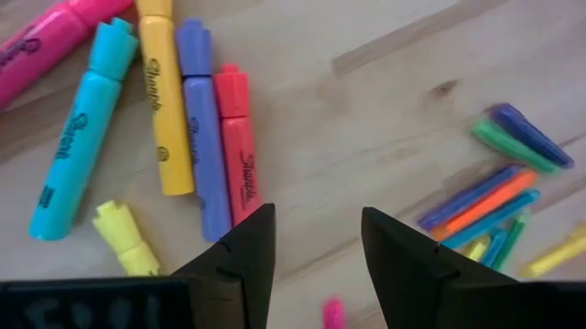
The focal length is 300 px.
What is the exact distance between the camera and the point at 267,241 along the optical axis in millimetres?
85

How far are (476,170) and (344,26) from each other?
139mm

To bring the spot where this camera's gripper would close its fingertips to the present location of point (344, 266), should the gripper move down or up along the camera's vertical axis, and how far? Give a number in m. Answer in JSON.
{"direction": "down", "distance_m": 0.049}

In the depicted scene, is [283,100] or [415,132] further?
[415,132]

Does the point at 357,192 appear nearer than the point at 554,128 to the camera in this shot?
Yes

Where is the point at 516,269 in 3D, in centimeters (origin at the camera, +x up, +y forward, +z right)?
(-8.3, 24.2, 18.3)

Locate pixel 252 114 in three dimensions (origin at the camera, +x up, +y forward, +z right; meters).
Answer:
(0.031, 0.173, -0.025)

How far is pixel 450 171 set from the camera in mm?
209

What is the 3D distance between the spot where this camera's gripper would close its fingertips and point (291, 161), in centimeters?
7.9

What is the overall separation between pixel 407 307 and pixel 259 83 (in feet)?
0.449

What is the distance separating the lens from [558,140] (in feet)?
0.742

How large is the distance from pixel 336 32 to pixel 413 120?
0.075 m

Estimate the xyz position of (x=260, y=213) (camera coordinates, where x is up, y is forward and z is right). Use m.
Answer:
(-0.015, 0.096, -0.011)

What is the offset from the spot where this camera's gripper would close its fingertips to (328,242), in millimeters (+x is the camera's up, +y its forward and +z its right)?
(-31, 90, 12)

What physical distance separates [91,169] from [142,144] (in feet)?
0.092

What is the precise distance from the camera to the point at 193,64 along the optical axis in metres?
0.150

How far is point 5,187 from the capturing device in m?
0.152

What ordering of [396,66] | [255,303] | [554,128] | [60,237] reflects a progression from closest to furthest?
[255,303] → [60,237] → [396,66] → [554,128]

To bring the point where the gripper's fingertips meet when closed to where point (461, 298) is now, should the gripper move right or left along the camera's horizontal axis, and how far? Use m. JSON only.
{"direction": "right", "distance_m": 0.021}

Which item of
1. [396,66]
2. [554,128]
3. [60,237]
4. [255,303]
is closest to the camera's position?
[255,303]

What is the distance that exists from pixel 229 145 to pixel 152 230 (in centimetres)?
6.9

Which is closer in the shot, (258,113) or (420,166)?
(258,113)

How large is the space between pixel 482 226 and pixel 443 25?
0.144m

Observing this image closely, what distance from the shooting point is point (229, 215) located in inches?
6.61

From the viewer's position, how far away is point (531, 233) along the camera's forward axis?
23.9 centimetres

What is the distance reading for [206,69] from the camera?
0.501 feet

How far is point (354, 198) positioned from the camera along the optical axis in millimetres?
197
